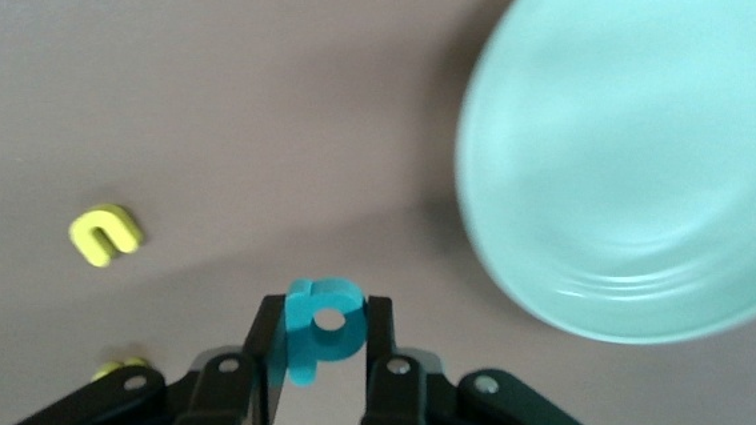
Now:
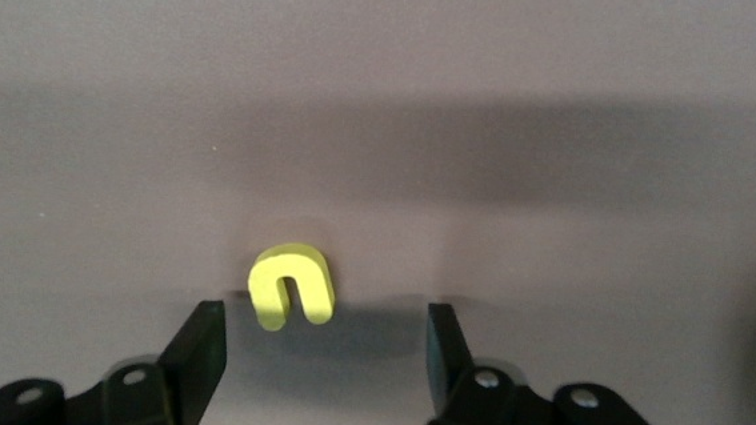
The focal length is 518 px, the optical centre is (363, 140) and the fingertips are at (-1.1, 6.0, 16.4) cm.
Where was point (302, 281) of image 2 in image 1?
[108, 228]
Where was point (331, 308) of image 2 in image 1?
[137, 242]
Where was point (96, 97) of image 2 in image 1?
out of view
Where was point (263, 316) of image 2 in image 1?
[88, 254]
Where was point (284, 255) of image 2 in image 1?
[90, 212]
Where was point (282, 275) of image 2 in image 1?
[92, 226]
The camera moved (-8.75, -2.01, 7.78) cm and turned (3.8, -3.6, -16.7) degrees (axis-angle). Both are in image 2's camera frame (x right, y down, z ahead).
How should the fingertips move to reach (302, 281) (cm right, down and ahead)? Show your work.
Match in image 1: (108, 228)
Lens distortion: small
Without the rotation = (108, 228) rotated by (-3.8, 3.6, 16.7) degrees = (126, 189)
Parallax in x = 126 - 302 = -176 px
Pixels from centre = 126 - 363 = -237 px
Depth = (focal length · move right - pixels from centre · move ahead) / parallax = (518 · (-8.75) - (-237) · 7.78) / (-176) = (-4532.5 - (-1843.86)) / (-176) = -2688.64 / (-176) = 15.3 cm
Right of the camera = (x - centre x) · depth / focal length = (302 - 363) · 15.3 / 518 = -1.8 cm
Down from the camera = (y - centre y) · depth / focal length = (281 - 140) · 15.3 / 518 = 4.2 cm
From the fingertips = (right, down, depth) - fingertips = (-1.8, 4.2, 15.3) - (-1.1, 6.0, 16.4) = (-0.7, -1.8, -1.1) cm
Between the fingers? no
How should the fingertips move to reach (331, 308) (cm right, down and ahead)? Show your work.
Match in image 1: (137, 242)
Lens distortion: small
Without the rotation = (137, 242) rotated by (-3.8, 3.6, 16.7) degrees = (148, 210)
Parallax in x = 148 - 331 = -183 px
Pixels from centre = 148 - 363 = -215 px
Depth = (focal length · move right - pixels from centre · move ahead) / parallax = (518 · (-8.75) - (-215) · 7.78) / (-183) = (-4532.5 - (-1672.7)) / (-183) = -2859.8 / (-183) = 15.6 cm
Right of the camera = (x - centre x) · depth / focal length = (331 - 363) · 15.6 / 518 = -1.0 cm
Down from the camera = (y - centre y) · depth / focal length = (308 - 140) · 15.6 / 518 = 5.1 cm
From the fingertips = (right, down, depth) - fingertips = (-1.0, 5.1, 15.6) - (-1.1, 6.0, 16.4) = (0.1, -0.9, -0.8) cm
Between the fingers? yes
